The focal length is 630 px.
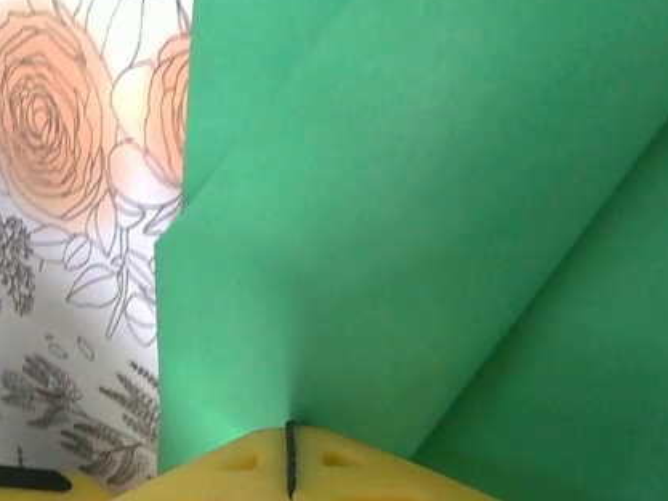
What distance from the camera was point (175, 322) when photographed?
10.2 centimetres

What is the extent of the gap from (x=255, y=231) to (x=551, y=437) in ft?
0.15

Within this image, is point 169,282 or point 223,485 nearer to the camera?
point 223,485

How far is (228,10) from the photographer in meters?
0.08

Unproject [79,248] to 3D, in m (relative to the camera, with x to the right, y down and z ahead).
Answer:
(-0.049, 0.000, 0.117)

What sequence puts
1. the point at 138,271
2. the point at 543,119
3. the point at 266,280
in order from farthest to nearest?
the point at 138,271 > the point at 266,280 > the point at 543,119

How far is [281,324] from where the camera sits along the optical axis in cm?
8.9

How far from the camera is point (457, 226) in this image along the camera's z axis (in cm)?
7.2

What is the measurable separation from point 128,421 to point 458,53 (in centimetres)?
9.7

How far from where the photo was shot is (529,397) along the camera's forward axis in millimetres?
77

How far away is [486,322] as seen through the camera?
7.5cm

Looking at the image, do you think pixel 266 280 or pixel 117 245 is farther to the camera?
pixel 117 245

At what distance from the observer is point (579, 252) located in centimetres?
6.9

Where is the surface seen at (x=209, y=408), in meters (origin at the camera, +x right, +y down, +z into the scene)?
(-0.021, 0.026, 0.104)

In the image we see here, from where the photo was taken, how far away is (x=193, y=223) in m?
0.09

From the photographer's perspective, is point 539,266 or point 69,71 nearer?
point 539,266

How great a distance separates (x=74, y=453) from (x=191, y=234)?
76 mm

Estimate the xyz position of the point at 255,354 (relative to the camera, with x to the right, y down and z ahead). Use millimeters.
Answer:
(-12, 15, 93)

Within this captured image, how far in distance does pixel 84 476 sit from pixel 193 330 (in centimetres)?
6.2

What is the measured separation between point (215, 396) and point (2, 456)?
9.2cm

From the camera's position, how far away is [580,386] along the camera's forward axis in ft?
0.24

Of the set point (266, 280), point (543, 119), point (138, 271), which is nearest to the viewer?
point (543, 119)

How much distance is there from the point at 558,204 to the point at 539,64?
0.01 meters
